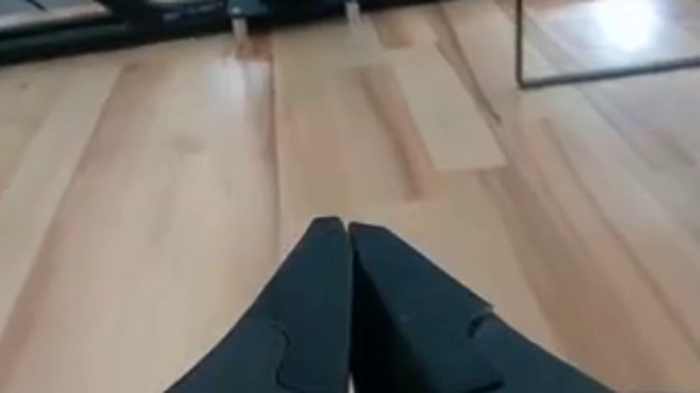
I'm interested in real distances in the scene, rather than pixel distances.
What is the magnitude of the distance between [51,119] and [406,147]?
0.285 m

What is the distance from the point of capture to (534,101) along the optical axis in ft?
1.647

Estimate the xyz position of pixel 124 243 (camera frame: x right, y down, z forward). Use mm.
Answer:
(-124, 25, 404)

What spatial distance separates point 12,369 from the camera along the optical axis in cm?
32.8

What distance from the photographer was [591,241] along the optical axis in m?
0.371

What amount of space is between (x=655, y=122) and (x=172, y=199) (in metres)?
0.293

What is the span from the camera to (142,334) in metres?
0.341

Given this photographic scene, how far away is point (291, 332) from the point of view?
72mm

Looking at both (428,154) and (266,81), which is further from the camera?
(266,81)

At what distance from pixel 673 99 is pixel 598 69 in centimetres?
6.3

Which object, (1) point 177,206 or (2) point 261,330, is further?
(1) point 177,206

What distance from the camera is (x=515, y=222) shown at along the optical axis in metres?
0.389

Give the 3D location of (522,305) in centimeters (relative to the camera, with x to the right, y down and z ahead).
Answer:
(7.4, 4.6, 33.7)

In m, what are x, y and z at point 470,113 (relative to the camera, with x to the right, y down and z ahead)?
(0.078, -0.056, 0.495)

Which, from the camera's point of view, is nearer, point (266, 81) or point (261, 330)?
point (261, 330)

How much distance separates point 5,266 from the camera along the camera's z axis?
0.396 m

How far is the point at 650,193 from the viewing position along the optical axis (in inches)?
15.74

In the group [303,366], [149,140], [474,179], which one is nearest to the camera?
[303,366]

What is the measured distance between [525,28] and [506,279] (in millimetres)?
323

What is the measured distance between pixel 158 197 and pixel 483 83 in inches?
9.47

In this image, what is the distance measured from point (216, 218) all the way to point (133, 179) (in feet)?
0.262

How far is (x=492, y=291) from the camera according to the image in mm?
346

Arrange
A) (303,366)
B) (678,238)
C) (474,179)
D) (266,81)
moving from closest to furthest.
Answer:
(303,366), (678,238), (474,179), (266,81)
